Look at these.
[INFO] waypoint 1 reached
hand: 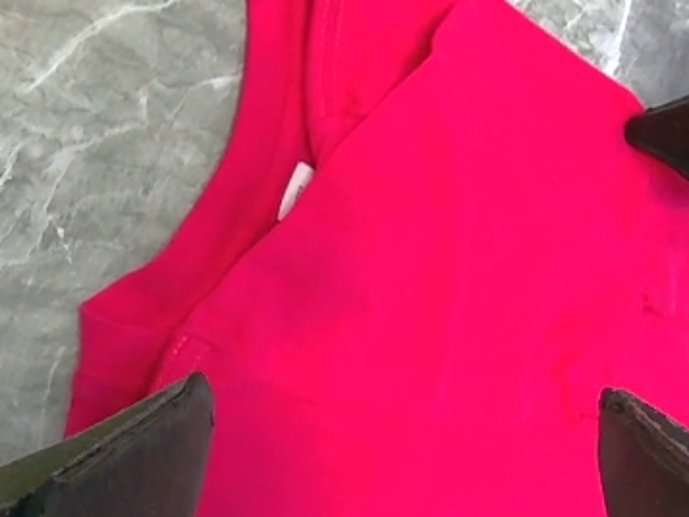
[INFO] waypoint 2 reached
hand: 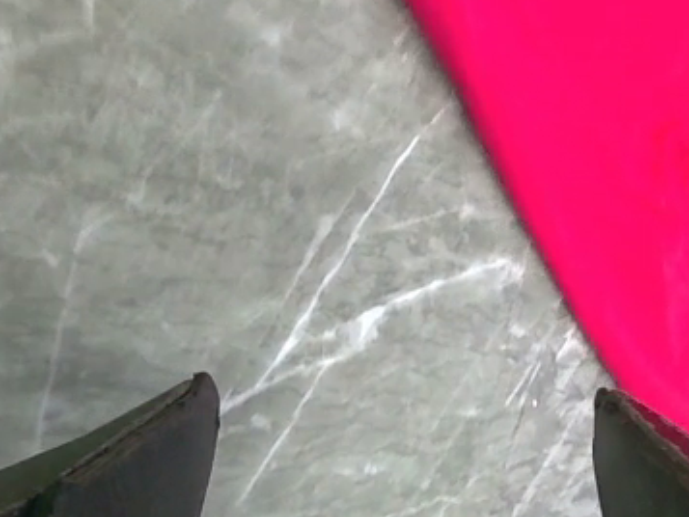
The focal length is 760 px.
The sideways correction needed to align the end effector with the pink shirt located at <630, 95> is 10cm to the right.
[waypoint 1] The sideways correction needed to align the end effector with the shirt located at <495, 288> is 3cm to the right.
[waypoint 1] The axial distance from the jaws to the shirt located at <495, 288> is 15cm.
